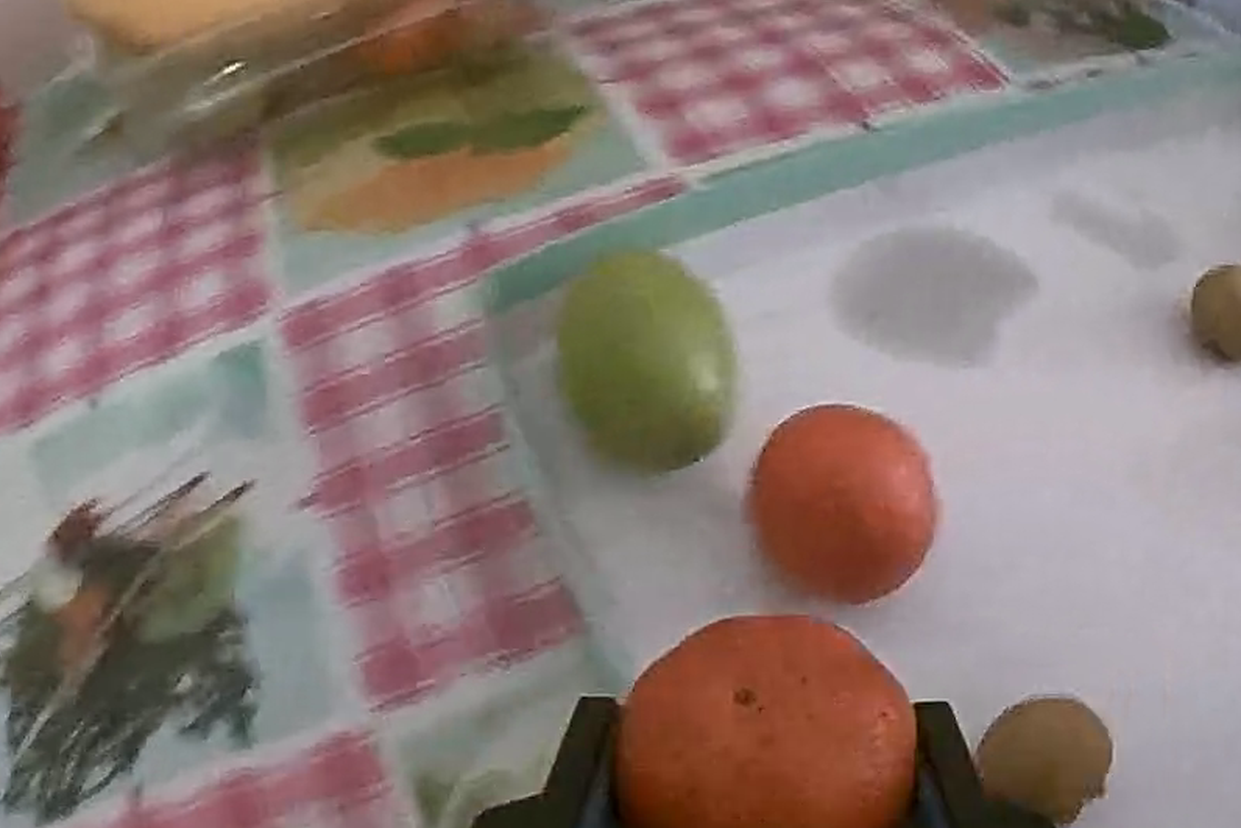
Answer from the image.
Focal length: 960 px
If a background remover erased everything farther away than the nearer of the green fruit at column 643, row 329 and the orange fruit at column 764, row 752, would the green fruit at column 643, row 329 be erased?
yes
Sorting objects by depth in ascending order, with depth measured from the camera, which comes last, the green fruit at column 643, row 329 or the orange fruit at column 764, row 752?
the green fruit
